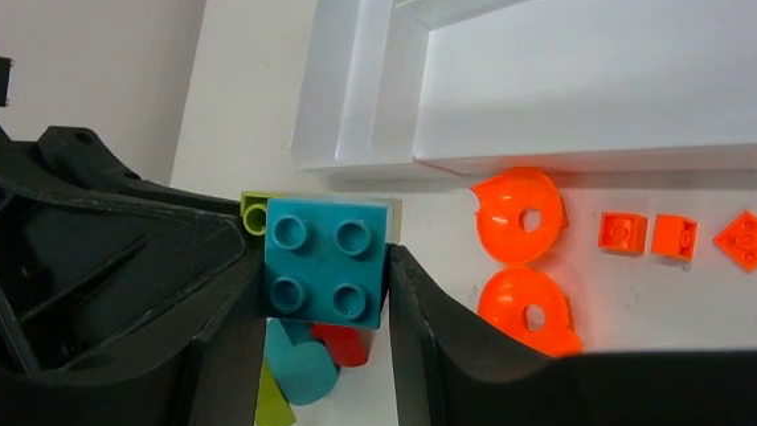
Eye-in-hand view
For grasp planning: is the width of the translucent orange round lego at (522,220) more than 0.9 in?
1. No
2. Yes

2

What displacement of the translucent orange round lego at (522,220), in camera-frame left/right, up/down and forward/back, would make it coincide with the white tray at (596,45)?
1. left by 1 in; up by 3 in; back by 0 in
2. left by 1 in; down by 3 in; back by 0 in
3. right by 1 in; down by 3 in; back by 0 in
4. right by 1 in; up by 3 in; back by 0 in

4

